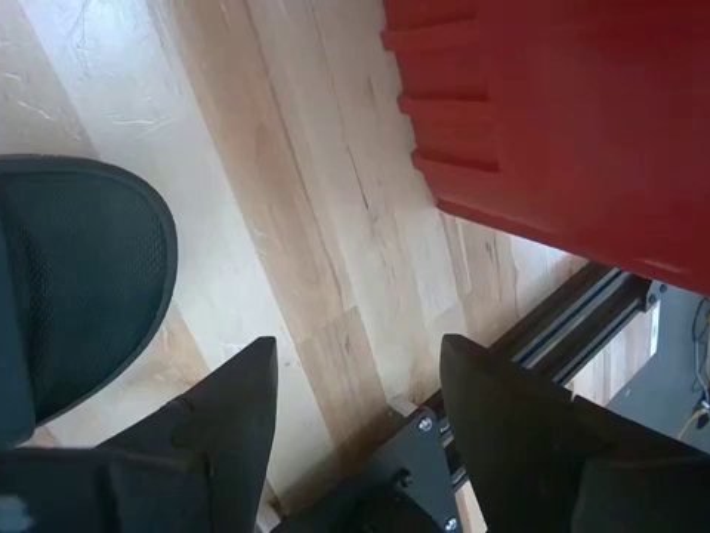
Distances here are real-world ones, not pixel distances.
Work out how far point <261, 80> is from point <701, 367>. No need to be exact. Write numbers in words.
Four hundred eleven centimetres

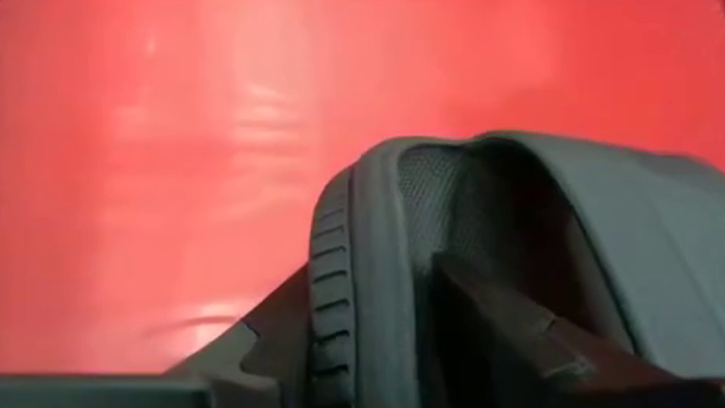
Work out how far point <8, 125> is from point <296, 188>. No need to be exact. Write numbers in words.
Thirteen centimetres

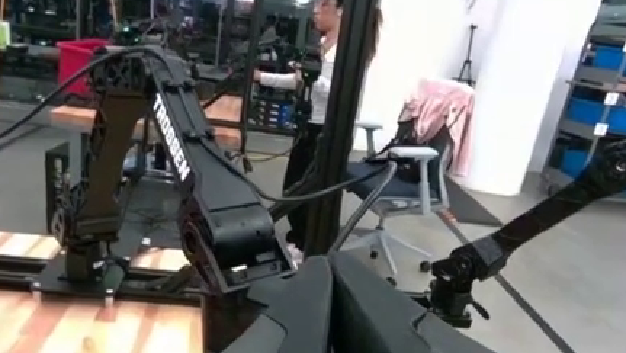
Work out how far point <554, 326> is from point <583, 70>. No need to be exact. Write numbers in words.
Two hundred ninety-three centimetres

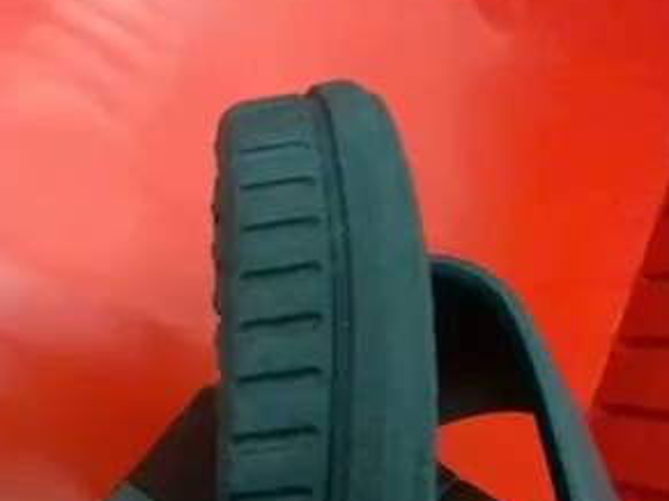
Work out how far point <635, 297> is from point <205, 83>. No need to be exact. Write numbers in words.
Twenty-one centimetres

